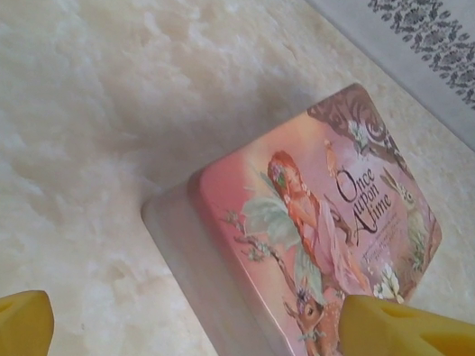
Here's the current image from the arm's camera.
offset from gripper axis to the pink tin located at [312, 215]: 8.2 cm right and 5.9 cm down.
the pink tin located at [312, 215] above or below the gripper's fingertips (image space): Above.
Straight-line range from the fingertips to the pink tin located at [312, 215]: 17.8 cm.
